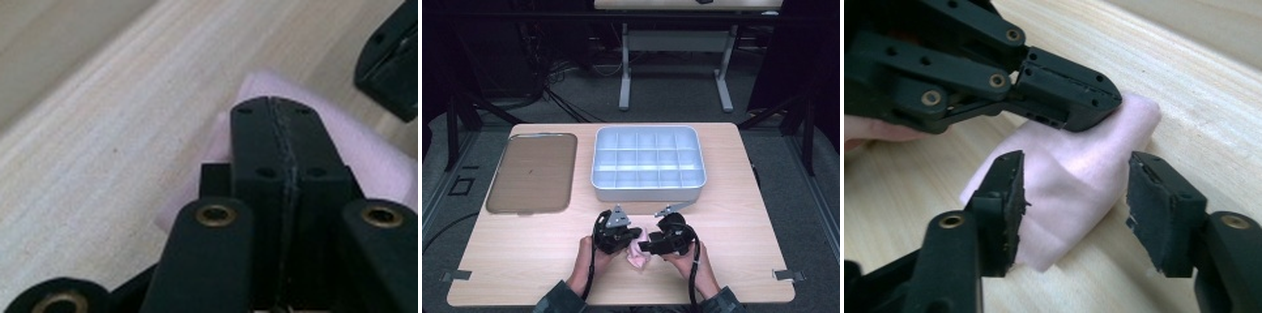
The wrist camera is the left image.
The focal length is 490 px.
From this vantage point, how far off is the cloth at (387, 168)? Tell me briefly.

The camera is 9.6 centimetres from the cloth at (387, 168).

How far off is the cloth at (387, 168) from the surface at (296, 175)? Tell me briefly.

~3.9 centimetres

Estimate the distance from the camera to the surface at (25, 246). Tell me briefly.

Roughly 12.1 centimetres.

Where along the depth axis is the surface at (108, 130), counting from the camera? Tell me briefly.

I'd estimate 13.7 centimetres.

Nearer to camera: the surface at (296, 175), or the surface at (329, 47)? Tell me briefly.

The surface at (296, 175) is closest.

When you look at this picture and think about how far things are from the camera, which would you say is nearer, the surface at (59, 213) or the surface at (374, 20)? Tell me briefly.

The surface at (59, 213) is closer.

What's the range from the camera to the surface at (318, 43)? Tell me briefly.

Around 15.7 centimetres.

